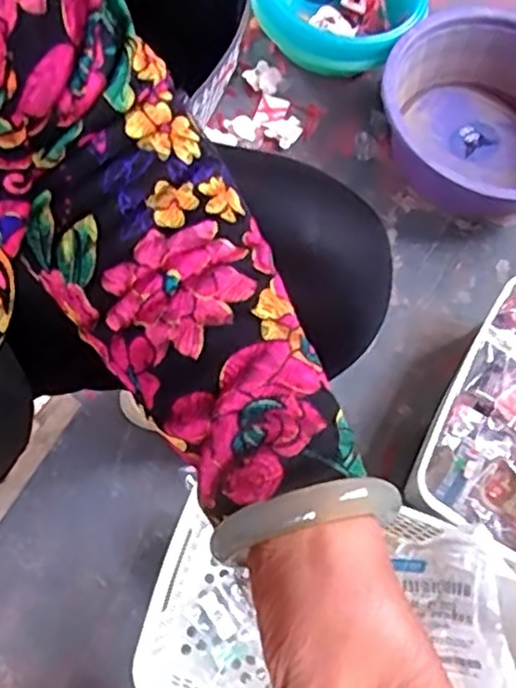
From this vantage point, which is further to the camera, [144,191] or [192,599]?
[192,599]

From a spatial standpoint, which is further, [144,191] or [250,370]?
[144,191]

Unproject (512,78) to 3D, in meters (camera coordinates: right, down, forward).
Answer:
(0.359, -0.375, 0.991)

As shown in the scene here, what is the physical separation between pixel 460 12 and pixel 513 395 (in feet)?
1.758

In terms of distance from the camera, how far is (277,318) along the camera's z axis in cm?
28.7

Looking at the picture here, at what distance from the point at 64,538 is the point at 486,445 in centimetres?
44.6

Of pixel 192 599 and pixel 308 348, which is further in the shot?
pixel 192 599

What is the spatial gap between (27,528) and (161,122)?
0.557 metres

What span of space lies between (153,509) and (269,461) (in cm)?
53.4

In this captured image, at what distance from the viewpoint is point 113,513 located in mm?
756

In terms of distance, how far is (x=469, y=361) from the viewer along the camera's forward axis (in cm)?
77.5

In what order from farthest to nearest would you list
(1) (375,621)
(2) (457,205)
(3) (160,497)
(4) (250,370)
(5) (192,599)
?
(2) (457,205) > (3) (160,497) > (5) (192,599) > (4) (250,370) > (1) (375,621)

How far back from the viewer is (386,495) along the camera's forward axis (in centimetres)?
26.8

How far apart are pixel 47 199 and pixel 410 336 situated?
639mm

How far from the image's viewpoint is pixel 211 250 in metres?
0.291

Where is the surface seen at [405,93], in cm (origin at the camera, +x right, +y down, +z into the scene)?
(20.0, -34.3, 95.4)

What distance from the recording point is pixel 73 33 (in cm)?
26.9

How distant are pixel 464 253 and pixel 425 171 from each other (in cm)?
12.5

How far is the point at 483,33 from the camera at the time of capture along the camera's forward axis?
97.8cm

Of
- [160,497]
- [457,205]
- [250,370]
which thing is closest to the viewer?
[250,370]

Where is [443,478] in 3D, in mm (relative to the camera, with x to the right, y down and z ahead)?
(187, 136, 724)

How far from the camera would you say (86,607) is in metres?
0.717

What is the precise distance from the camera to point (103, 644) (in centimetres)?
70.8
